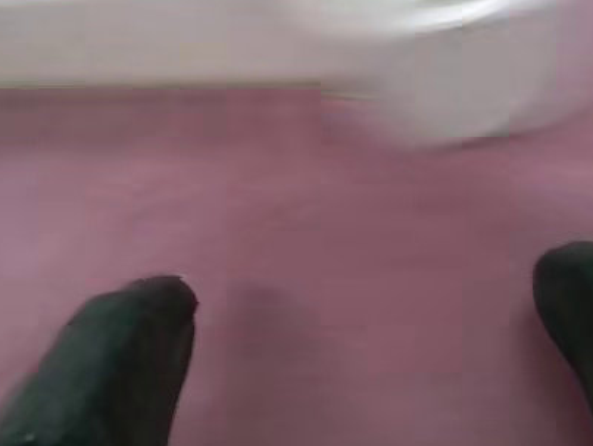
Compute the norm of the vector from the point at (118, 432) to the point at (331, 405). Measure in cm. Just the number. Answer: 5.2
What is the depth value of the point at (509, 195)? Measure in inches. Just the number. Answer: 4.6
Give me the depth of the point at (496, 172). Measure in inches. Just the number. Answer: 4.7
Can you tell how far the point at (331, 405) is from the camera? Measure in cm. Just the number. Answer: 10.9
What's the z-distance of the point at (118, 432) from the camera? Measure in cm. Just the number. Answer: 6.6
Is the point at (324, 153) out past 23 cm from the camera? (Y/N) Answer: N
